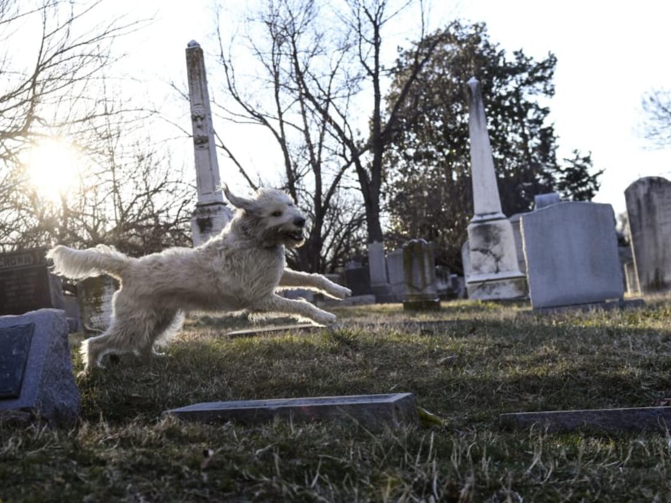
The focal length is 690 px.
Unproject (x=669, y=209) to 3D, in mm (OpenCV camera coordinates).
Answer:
(7305, -927, 15195)

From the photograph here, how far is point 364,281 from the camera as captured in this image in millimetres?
25937

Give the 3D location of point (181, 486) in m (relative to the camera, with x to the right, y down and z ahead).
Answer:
(-0.56, 0.85, 2.53)

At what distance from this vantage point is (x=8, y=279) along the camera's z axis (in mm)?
12469

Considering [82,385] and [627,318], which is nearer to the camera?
[82,385]

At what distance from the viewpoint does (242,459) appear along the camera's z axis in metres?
2.79

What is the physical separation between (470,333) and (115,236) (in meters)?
10.8

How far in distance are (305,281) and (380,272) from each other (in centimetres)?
1856

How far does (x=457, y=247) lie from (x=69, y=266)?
26.2 m

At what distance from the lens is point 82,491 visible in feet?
8.11

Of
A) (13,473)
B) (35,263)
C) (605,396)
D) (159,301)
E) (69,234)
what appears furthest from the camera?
(69,234)

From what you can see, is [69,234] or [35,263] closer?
[35,263]

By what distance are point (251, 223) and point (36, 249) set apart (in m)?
7.72

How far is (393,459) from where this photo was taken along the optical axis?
2.87 metres

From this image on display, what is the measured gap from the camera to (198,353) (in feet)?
20.8

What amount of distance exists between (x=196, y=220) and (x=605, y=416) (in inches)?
414

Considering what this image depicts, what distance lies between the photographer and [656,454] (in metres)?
3.28

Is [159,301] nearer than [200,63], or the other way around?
[159,301]

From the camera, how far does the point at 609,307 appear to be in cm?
986

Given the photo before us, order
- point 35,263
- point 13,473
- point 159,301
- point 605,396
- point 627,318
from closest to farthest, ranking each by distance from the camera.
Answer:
point 13,473
point 605,396
point 159,301
point 627,318
point 35,263

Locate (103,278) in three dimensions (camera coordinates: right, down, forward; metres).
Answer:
(-3.42, 0.40, 10.27)

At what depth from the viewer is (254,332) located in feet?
26.9

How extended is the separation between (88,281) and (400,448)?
26.7 feet
